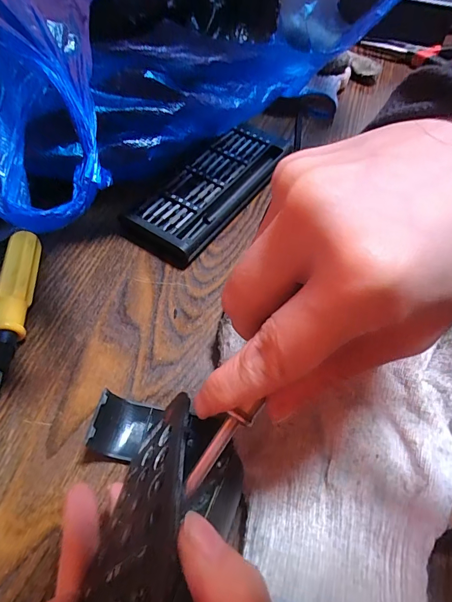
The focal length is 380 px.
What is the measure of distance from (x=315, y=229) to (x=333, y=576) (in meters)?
0.16

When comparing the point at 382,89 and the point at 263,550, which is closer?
the point at 263,550

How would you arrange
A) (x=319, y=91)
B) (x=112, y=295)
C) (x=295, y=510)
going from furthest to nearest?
(x=319, y=91) → (x=112, y=295) → (x=295, y=510)

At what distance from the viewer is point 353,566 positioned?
6.58 inches

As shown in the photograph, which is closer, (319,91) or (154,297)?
(154,297)

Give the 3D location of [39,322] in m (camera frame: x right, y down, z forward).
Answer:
(-0.119, 0.013, 0.243)

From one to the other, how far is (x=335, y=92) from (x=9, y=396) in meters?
0.39

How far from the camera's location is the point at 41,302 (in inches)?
9.86

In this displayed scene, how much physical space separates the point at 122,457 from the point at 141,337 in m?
0.07

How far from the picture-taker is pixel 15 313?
8.99 inches

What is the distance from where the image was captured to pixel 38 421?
0.21 meters

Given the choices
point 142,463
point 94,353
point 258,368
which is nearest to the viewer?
point 258,368

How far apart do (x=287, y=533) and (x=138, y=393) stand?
4.15 inches

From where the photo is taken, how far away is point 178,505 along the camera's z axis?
11.9cm

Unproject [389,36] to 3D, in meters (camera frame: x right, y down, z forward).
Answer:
(0.179, -0.290, 0.418)

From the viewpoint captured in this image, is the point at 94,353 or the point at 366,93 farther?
the point at 366,93

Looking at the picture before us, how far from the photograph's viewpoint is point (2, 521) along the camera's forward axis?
0.18 m

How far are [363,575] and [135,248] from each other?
23.1 centimetres

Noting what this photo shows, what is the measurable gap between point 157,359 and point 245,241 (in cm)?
11.2

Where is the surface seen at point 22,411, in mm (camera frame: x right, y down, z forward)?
(-114, 62, 212)

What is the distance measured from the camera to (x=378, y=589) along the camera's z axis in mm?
162

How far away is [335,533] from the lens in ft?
0.57

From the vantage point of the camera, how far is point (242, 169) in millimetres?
310
